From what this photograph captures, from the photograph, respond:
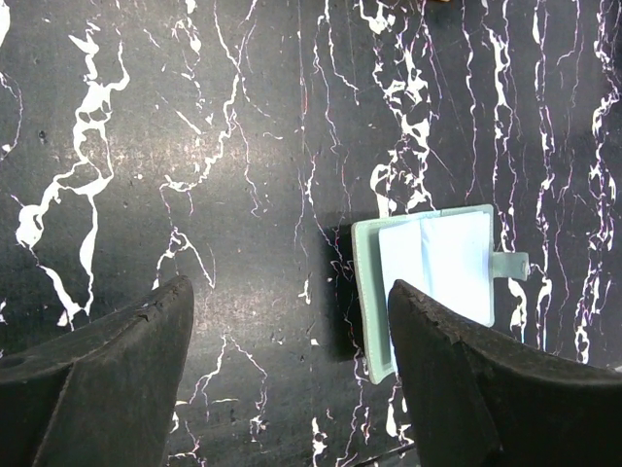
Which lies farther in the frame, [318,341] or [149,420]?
[318,341]

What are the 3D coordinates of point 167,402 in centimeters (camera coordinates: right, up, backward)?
(-4.2, -4.9, -11.9)

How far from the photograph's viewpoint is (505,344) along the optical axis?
0.292 feet

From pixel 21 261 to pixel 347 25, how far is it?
243mm

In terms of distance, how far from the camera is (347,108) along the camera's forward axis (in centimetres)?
28.8

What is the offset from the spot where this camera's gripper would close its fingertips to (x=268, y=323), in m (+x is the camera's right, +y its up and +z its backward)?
(-0.019, -0.038, -0.115)

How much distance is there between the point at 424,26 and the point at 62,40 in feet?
0.808

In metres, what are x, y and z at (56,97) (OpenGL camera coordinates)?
(-0.126, 0.067, -0.203)

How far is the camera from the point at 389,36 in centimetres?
30.4

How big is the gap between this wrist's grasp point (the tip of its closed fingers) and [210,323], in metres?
0.114

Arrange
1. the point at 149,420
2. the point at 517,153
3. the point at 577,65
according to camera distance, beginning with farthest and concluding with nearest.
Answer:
the point at 577,65, the point at 517,153, the point at 149,420

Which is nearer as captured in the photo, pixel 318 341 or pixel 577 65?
pixel 318 341

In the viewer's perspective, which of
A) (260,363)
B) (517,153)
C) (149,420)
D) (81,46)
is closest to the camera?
(149,420)

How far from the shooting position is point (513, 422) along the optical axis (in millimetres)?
65

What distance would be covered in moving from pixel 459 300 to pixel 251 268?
0.575 ft

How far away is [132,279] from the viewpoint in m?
0.223

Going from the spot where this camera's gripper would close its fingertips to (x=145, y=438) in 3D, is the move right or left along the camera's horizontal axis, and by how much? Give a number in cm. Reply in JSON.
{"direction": "left", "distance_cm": 3.3}

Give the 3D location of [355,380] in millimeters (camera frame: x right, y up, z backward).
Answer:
(31, -105, -299)

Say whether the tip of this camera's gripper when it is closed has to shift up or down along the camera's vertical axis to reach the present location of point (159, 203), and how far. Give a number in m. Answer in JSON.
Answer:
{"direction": "up", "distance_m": 0.036}

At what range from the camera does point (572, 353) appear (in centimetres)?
43.3

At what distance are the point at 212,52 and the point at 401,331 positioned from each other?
19.4cm

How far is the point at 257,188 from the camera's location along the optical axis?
0.257 metres

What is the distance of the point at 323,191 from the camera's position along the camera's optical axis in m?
0.281

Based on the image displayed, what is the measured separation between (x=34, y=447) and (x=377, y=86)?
0.290m

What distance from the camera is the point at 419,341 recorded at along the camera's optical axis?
0.113 meters

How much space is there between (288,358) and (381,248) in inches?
3.67

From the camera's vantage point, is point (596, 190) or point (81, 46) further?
point (596, 190)
